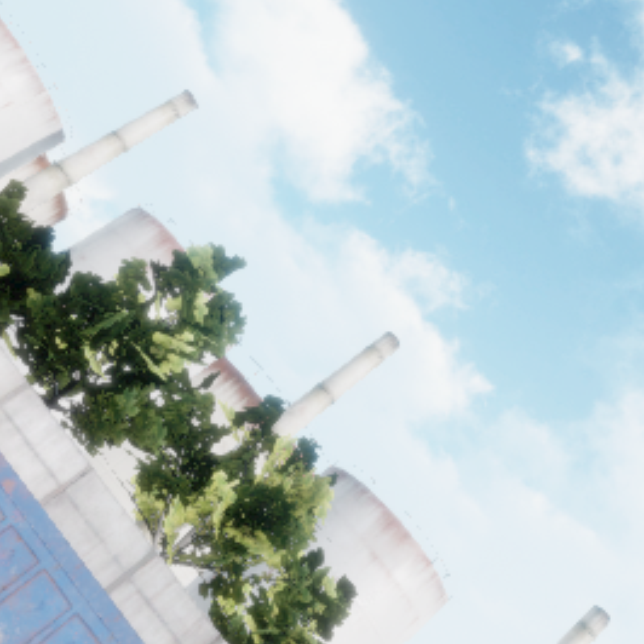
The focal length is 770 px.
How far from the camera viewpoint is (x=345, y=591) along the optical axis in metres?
29.1

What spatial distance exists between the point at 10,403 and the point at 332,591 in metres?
13.8

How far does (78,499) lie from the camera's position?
818 inches

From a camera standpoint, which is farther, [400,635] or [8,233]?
[400,635]

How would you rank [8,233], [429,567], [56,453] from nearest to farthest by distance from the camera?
[56,453], [8,233], [429,567]

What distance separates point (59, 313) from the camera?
2266cm

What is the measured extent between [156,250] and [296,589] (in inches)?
1356

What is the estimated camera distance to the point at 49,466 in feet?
68.8

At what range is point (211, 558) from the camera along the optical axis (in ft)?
76.2

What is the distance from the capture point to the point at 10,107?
57528 mm

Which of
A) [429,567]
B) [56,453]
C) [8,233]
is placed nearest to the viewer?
[56,453]

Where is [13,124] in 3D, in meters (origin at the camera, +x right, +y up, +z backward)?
(-23.11, 14.66, -58.29)

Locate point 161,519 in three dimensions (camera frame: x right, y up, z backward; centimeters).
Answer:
(-529, -648, -2525)

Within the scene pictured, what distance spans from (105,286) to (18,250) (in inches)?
276

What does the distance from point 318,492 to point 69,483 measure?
8093 mm

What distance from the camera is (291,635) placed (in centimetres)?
2781

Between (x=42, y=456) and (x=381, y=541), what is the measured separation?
3463 centimetres

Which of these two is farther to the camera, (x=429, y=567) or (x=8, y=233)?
(x=429, y=567)

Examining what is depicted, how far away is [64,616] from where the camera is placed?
13702 millimetres

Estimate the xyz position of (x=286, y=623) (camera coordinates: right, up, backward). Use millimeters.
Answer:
(-1281, -10763, -27412)

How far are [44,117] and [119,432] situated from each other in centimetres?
4251

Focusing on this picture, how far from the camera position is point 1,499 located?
14027 millimetres
